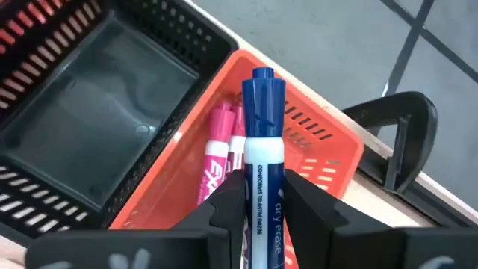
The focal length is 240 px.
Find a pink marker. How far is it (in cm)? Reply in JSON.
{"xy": [222, 116], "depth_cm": 17.4}
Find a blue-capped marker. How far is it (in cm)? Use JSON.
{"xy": [263, 88], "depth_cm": 9.2}
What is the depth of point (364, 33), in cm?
138.0
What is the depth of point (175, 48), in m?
0.189
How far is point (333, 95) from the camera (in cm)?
125.2
